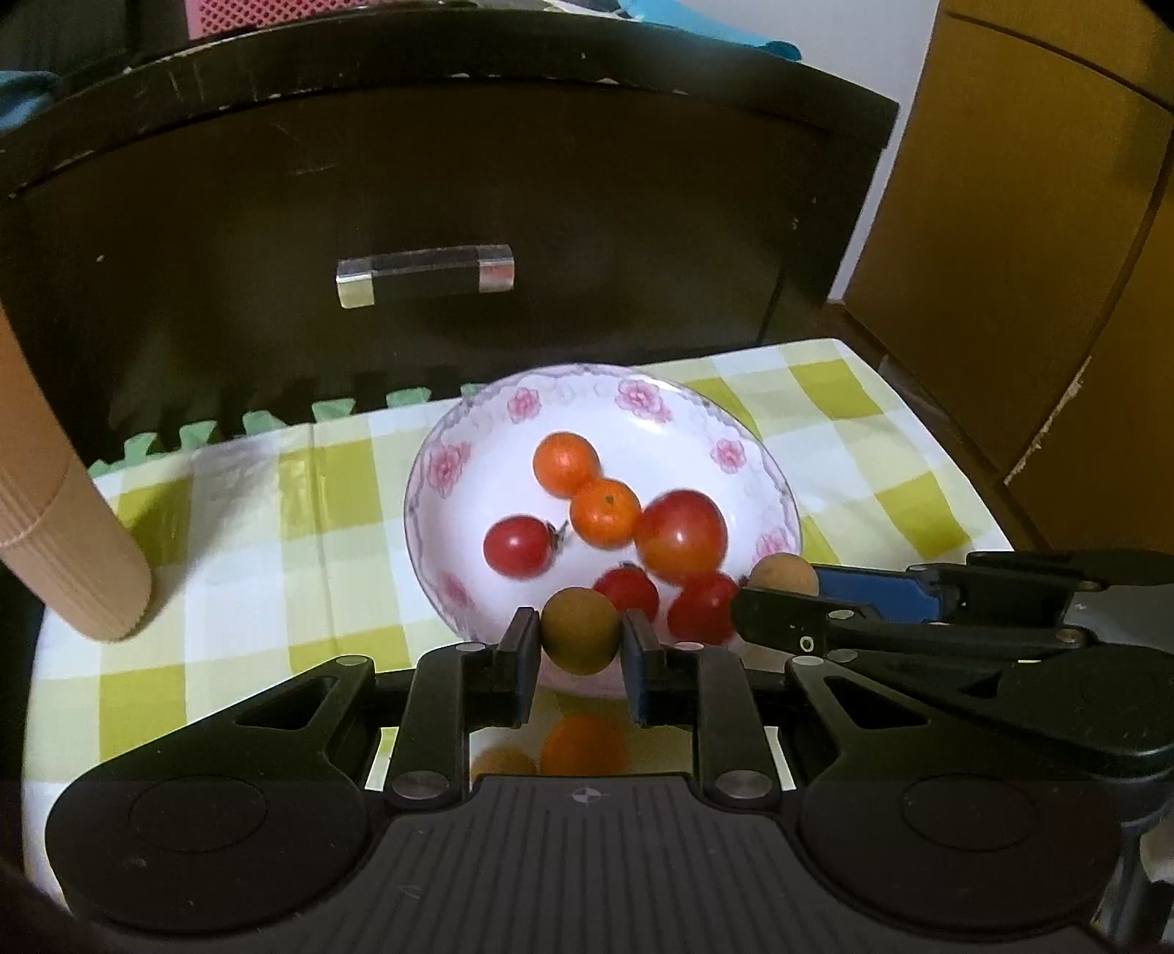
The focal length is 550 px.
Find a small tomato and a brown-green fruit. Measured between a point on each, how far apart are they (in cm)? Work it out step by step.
Small tomato: at (516, 545), depth ≈ 22.9 cm
Brown-green fruit: at (581, 630), depth ≈ 14.2 cm
Difference in the image plane ≈ 3.2 cm
Depth difference = 22.9 - 14.2 = 8.7 cm
Straight-line distance = sqrt(difference in the image plane^2 + depth difference^2) = sqrt(3.2^2 + 8.7^2) = 9.3 cm
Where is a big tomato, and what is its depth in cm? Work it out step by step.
Location: (680, 536)
Edges: (638, 554), (723, 518)
Size in pixels = sqrt((723 - 638)^2 + (554 - 518)^2) = 92 px
Real size ≈ 4.0 cm
Distance = focal length * real size / size in pixels = 550 * 4.0 / 92 = 23.9 cm
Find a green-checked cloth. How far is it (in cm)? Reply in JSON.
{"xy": [241, 528], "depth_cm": 23.9}
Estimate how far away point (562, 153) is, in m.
0.229
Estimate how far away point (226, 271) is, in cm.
21.5
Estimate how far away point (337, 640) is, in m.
0.216
